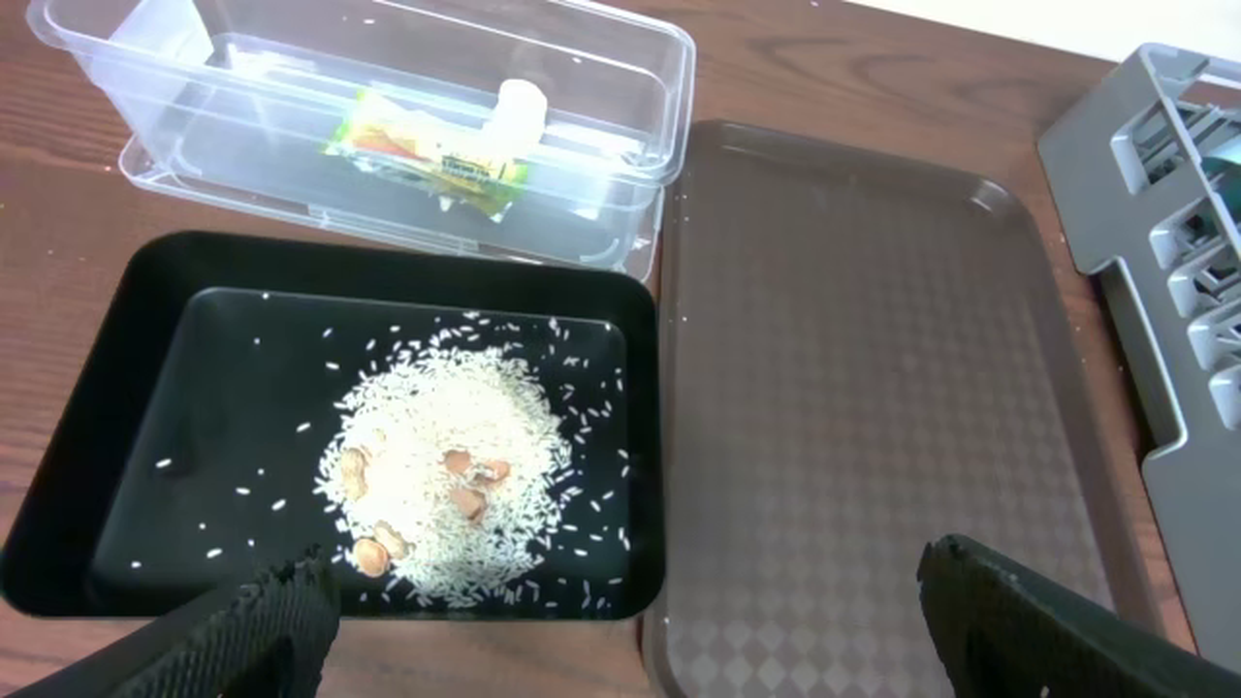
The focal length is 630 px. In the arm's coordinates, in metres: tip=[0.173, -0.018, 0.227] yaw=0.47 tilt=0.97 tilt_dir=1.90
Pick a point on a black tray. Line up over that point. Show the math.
Black tray: at (196, 396)
Spot straight below the gripper: (518, 656)
Offset right in the image ≈ -0.177 m
Offset up in the image ≈ 0.117 m
Image right, in the arm's axes = (cos(yaw), sin(yaw)) = (cos(0.47), sin(0.47)) = (0.892, 0.453)
Image up, in the arm's axes = (-sin(yaw), cos(yaw)) = (-0.453, 0.892)
Move = offset right · image right + offset up · image up = -0.177 · (0.892, 0.453) + 0.117 · (-0.453, 0.892) = (-0.211, 0.024) m
Goal = tip + move = (0.173, -0.018) + (-0.211, 0.024) = (-0.038, 0.006) m
Length of the move = √((-0.211)² + 0.024²) = 0.212 m
Already lined up (within 0.02 m)? 0.212 ≥ 0.02, so no
